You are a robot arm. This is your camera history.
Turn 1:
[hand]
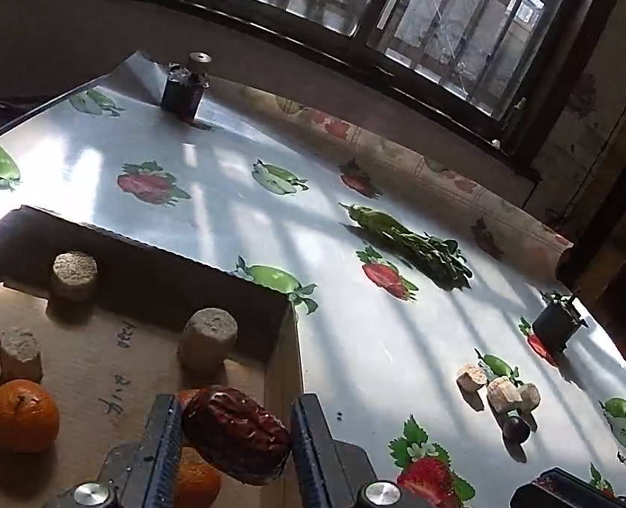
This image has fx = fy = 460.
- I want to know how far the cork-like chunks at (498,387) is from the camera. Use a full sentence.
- As far as I can tell, the cork-like chunks at (498,387) are 0.385 m from the camera.
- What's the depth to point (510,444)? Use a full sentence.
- From where the picture was taken, point (510,444) is about 0.355 m away.
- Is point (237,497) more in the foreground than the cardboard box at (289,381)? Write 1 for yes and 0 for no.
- 1
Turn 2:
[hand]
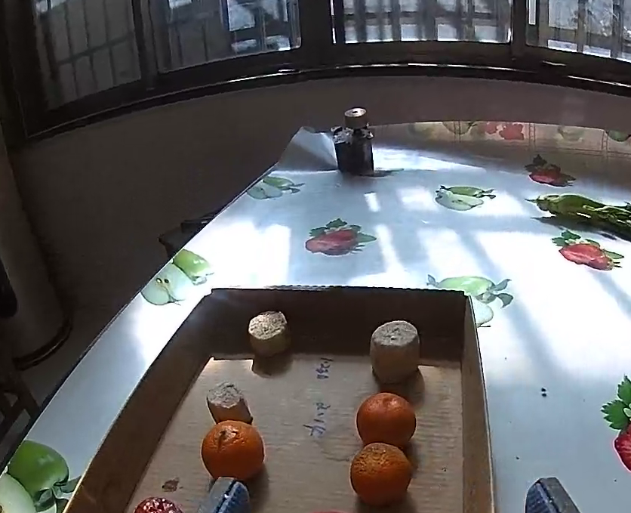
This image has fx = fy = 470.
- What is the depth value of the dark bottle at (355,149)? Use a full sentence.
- Relative to the camera, the dark bottle at (355,149) sits at a depth of 0.695 m.
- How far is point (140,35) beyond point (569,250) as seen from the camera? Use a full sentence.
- Point (140,35) is more remote from the camera than point (569,250) by 1.056 m.
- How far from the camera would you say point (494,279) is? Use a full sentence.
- From the lens, point (494,279) is about 0.393 m away.
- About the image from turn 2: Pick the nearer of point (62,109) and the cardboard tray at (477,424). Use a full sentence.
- Between the cardboard tray at (477,424) and point (62,109), the nearer to the camera turns out to be the cardboard tray at (477,424).
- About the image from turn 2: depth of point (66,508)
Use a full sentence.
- The image puts point (66,508) at a depth of 0.191 m.
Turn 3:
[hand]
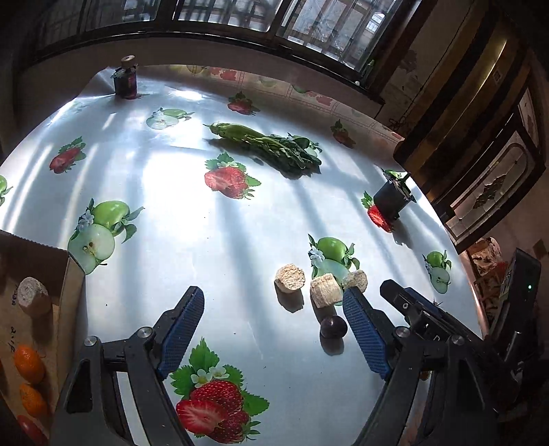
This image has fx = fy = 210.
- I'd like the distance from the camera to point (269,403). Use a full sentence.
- Point (269,403) appears at a camera distance of 0.132 m.
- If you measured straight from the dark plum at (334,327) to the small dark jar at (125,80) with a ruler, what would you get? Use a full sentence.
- Going straight from the dark plum at (334,327) to the small dark jar at (125,80) covers 0.579 m.
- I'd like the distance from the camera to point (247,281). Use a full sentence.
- From the lens, point (247,281) is about 0.192 m away.
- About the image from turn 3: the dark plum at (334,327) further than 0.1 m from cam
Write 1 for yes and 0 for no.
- 1
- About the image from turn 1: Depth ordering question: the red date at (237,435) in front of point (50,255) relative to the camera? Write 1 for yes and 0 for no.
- 1
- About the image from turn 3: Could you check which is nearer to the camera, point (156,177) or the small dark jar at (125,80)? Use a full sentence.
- In the comparison between point (156,177) and the small dark jar at (125,80), the closer to the camera is point (156,177).
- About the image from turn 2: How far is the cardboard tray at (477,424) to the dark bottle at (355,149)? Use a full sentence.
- Measured in 3D, the distance from the cardboard tray at (477,424) to the dark bottle at (355,149) is 0.536 m.
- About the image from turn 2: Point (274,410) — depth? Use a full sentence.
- Point (274,410) is at a depth of 0.282 m.
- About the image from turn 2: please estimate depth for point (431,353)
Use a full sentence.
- The image puts point (431,353) at a depth of 0.313 m.
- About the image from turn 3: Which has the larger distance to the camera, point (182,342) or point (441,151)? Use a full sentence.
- Of point (182,342) and point (441,151), the one sitting further away is point (441,151).
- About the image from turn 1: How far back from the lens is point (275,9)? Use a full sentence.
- As far as I can tell, point (275,9) is 1.275 m from the camera.
